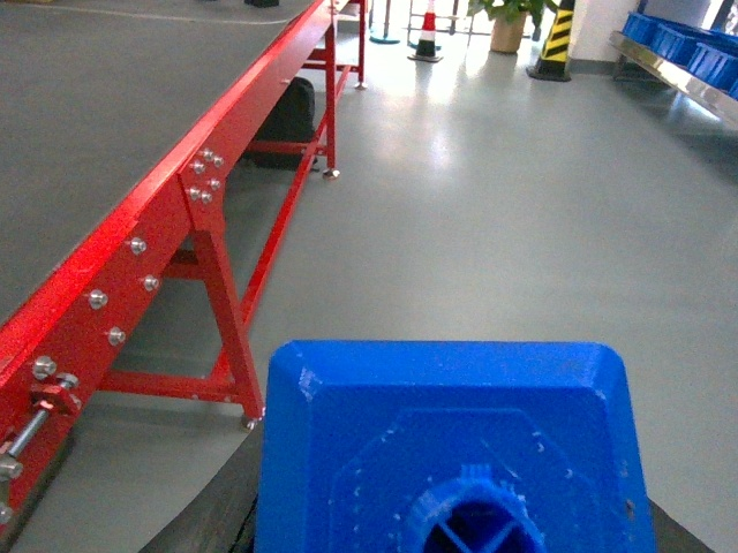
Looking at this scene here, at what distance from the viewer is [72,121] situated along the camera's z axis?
68.5cm

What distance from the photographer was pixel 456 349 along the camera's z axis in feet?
0.218

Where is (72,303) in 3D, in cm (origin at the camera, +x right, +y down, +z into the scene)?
(-26.6, 1.3, 40.0)

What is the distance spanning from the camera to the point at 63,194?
526 millimetres

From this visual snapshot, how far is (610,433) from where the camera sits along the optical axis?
0.059 meters

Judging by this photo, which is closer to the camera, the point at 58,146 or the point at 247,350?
the point at 58,146

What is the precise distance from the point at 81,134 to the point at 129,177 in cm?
17.5

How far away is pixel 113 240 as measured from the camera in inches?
18.53

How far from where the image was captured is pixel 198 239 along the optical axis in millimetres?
759

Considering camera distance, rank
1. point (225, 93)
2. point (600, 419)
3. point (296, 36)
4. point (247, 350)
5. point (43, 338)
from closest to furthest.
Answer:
1. point (600, 419)
2. point (43, 338)
3. point (225, 93)
4. point (247, 350)
5. point (296, 36)

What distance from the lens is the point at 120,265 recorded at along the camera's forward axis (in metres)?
0.473

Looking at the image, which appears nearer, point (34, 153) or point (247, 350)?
point (34, 153)

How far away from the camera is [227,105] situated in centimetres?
77.2

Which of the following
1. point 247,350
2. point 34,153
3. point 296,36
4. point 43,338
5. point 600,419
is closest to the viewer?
point 600,419

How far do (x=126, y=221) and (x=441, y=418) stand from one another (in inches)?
20.74

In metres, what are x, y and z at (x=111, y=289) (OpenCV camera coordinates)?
(-0.266, 0.001, 0.460)

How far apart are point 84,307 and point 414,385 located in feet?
1.473

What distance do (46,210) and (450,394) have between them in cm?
58.0

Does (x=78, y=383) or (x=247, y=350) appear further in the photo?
(x=247, y=350)

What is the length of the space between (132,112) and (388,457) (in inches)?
32.27

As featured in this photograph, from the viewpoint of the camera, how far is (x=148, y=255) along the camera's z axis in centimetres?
53.4

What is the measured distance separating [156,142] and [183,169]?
0.249 feet

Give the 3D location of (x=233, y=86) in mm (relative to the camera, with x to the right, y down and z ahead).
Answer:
(-263, -366, 836)
